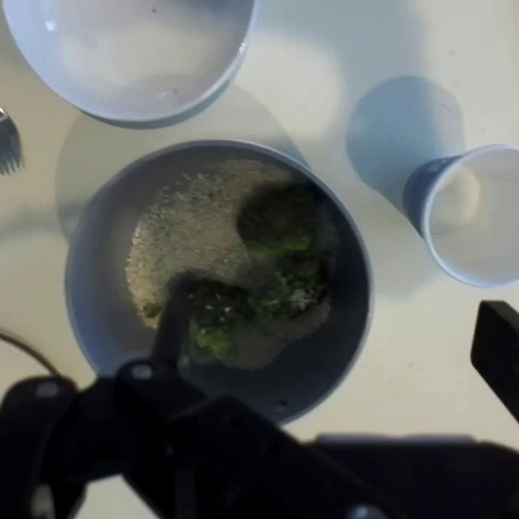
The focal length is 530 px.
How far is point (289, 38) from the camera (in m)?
0.410
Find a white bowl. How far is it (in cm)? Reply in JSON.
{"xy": [135, 58], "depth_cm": 40.8}
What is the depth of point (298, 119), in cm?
42.5
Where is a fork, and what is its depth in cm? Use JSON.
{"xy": [1, 132], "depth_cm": 44.1}
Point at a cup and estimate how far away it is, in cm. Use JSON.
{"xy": [484, 195], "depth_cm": 43.3}
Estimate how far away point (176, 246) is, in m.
0.430
